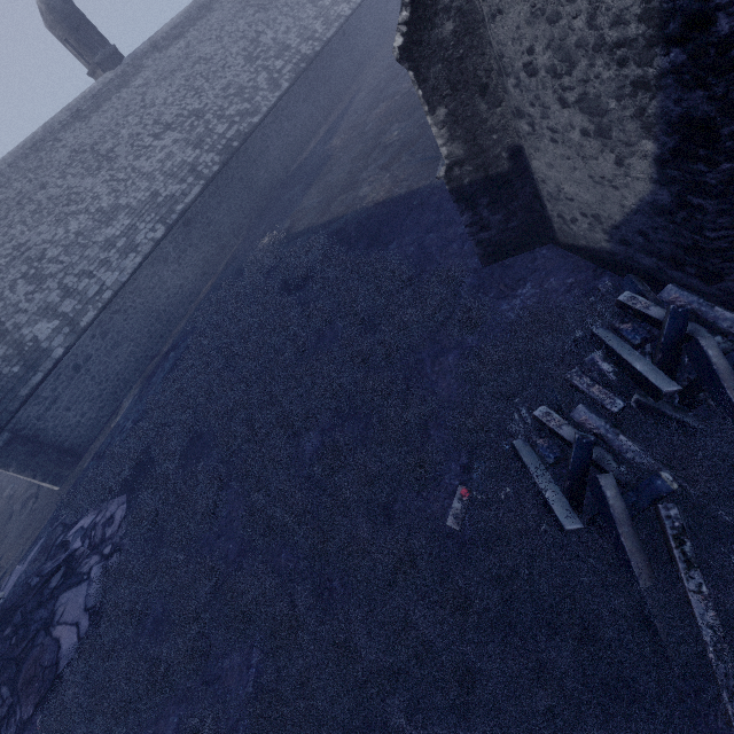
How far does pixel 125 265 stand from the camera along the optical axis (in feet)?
53.8

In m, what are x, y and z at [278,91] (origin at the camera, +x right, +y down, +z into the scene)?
(-5.23, -16.24, 21.61)

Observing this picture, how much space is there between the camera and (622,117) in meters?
3.85

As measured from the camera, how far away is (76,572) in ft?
32.2

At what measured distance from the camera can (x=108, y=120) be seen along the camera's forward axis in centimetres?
1967

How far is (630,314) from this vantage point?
5.20 meters

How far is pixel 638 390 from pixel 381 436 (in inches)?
143

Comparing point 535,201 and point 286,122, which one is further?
point 286,122

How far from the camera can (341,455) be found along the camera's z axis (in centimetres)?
678

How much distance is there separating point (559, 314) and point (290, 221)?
14.1 metres

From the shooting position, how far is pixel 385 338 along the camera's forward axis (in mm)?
7719

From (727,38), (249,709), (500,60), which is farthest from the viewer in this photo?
(249,709)

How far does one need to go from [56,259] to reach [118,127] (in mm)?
8684

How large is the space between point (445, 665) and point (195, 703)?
13.3 feet

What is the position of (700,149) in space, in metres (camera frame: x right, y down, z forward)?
(3.06, -2.00, 3.37)

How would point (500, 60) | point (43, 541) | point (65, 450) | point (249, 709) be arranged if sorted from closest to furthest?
point (500, 60) → point (249, 709) → point (43, 541) → point (65, 450)

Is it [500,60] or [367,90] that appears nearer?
[500,60]

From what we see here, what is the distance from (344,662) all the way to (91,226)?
20.3 metres

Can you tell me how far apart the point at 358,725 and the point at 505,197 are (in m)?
7.86

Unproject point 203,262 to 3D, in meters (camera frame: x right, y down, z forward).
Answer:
(-8.37, -5.37, 18.80)

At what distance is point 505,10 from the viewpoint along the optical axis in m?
4.22

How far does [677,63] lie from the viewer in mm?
3055

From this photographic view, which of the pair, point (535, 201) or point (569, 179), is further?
point (535, 201)
